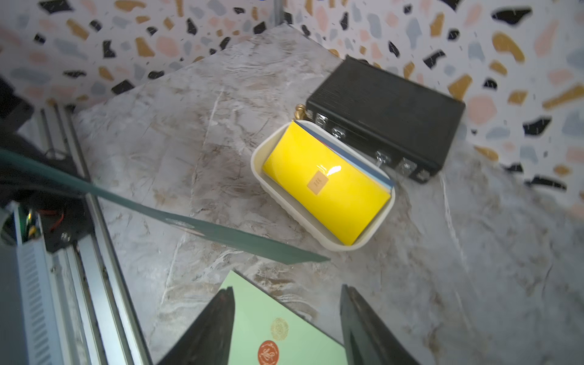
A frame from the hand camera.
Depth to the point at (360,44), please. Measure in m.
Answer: 0.581 metres.
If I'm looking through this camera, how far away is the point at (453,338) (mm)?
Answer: 302 millimetres.
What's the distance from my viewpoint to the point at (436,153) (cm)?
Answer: 38.3 centimetres.
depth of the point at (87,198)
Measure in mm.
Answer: 403 millimetres.
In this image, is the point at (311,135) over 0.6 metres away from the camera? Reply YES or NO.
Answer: NO.
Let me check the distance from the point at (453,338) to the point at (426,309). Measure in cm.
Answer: 4.5 centimetres.
